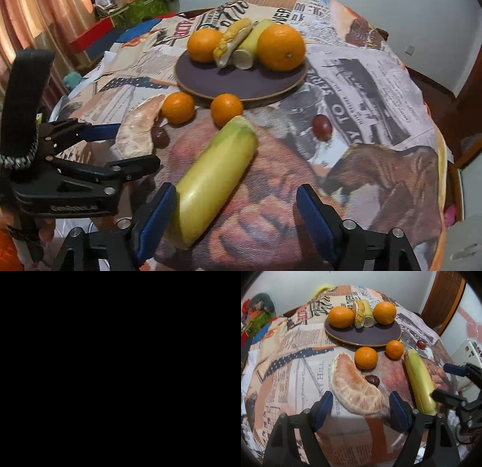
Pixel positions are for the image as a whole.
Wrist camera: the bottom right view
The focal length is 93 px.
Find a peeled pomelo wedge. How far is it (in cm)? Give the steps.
Pixel: (354, 387)
Edge pixels: (338, 400), (364, 377)
Size in pixels = sqrt((364 - 338)**2 + (400 - 377)**2) = 35 px
Real size ~ 4.4 cm
Distance = focal length * real size / size in pixels = 93 * 4.4 / 35 = 11.7 cm
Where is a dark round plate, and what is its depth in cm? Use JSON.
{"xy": [369, 336], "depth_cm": 20.0}
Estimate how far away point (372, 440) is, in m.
0.09
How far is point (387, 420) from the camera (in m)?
0.10
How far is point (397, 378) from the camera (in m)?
0.14
